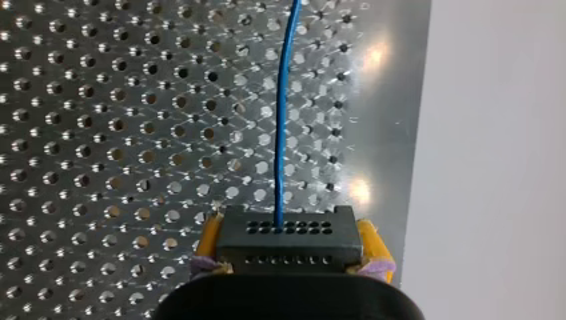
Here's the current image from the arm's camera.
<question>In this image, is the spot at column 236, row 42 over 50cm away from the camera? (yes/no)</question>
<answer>no</answer>
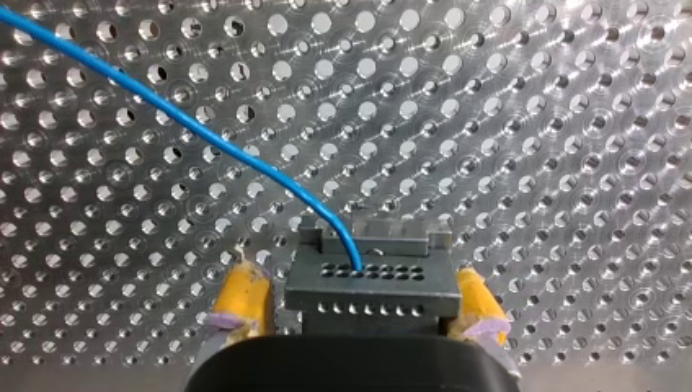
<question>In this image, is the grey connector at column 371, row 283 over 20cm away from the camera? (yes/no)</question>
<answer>no</answer>
